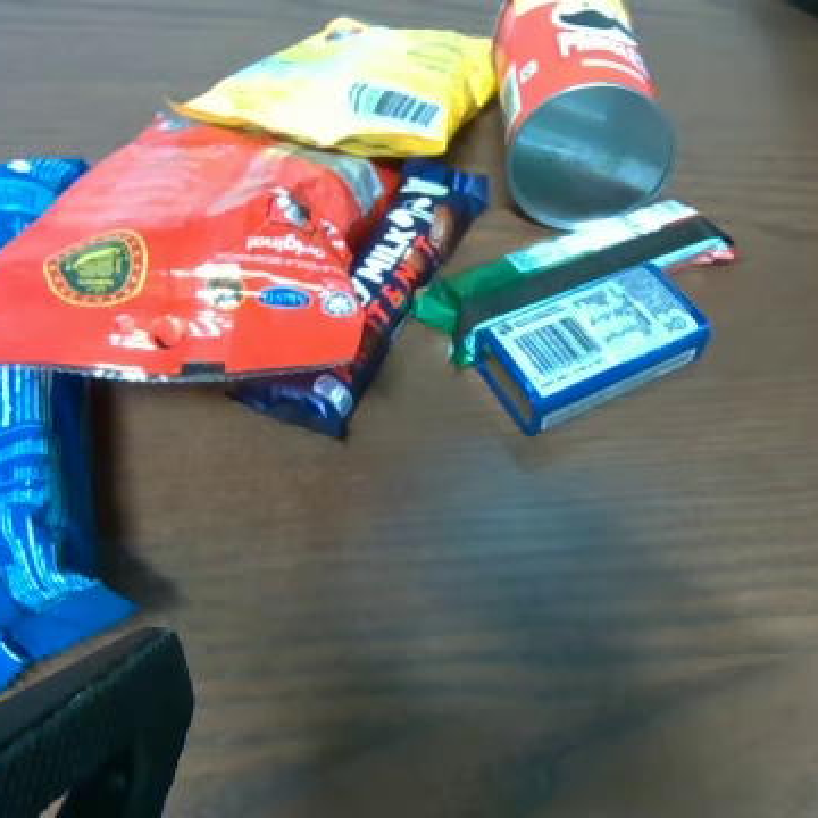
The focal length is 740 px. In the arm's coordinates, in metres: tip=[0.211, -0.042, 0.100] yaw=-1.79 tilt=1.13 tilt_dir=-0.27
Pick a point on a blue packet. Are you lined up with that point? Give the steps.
Blue packet: pixel (3, 598)
Spot straight below the gripper: below the picture
Error right in the picture ≈ -0.117 m
Error up in the picture ≈ 0.041 m
Picture right, in the arm's axes = (cos(yaw), sin(yaw)) = (cos(-1.79), sin(-1.79)) = (-0.217, -0.976)
Picture up, in the arm's axes = (-sin(yaw), cos(yaw)) = (0.976, -0.217)
Move = error right · picture right + error up · picture up = -0.117 · (-0.217, -0.976) + 0.041 · (0.976, -0.217) = (0.065, 0.105) m
New position = tip + move = (0.211, -0.042) + (0.065, 0.105) = (0.276, 0.063) m
Distance to move = √(0.065² + 0.105²) = 0.123 m
Lined up (within 0.02 m)? 0.123 ≥ 0.02, so no
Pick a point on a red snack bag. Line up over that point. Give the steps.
Red snack bag: pixel (176, 276)
Spot straight below the gripper: below the picture
Error right in the picture ≈ -0.095 m
Error up in the picture ≈ 0.132 m
Picture right, in the arm's axes = (cos(yaw), sin(yaw)) = (cos(-1.79), sin(-1.79)) = (-0.217, -0.976)
Picture up, in the arm's axes = (-sin(yaw), cos(yaw)) = (0.976, -0.217)
Move = error right · picture right + error up · picture up = -0.095 · (-0.217, -0.976) + 0.132 · (0.976, -0.217) = (0.149, 0.064) m
New position = tip + move = (0.211, -0.042) + (0.149, 0.064) = (0.360, 0.022) m
Distance to move = √(0.149² + 0.064²) = 0.162 m
Lined up before moving (within 0.02 m)? 0.162 ≥ 0.02, so no
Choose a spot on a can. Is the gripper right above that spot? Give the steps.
Can: pixel (589, 128)
Spot straight below the gripper: below the picture
Error right in the picture ≈ 0.032 m
Error up in the picture ≈ 0.227 m
Picture right, in the arm's axes = (cos(yaw), sin(yaw)) = (cos(-1.79), sin(-1.79)) = (-0.217, -0.976)
Picture up, in the arm's axes = (-sin(yaw), cos(yaw)) = (0.976, -0.217)
Move = error right · picture right + error up · picture up = 0.032 · (-0.217, -0.976) + 0.227 · (0.976, -0.217) = (0.215, -0.080) m
New position = tip + move = (0.211, -0.042) + (0.215, -0.080) = (0.426, -0.122) m
Distance to move = √(0.215² + (-0.080)²) = 0.229 m
Lined up (within 0.02 m)? 0.229 ≥ 0.02, so no
